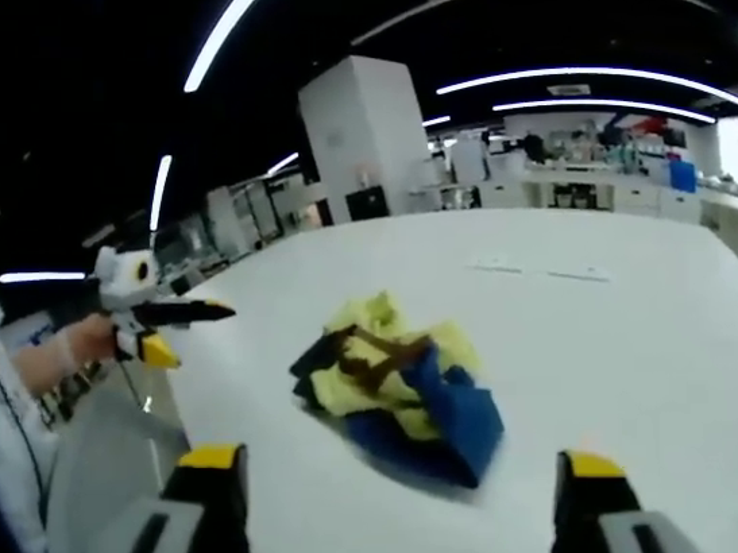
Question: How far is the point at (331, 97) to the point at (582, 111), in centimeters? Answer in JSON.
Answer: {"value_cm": 514.6}

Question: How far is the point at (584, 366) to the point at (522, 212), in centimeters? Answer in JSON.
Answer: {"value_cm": 82.1}

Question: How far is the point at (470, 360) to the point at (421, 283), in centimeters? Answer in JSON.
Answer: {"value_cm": 29.1}

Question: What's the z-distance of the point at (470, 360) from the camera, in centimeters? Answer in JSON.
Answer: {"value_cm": 27.2}

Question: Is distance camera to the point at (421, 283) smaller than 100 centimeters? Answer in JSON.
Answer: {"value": true}

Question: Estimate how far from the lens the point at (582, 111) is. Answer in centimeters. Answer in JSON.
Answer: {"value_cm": 400.0}

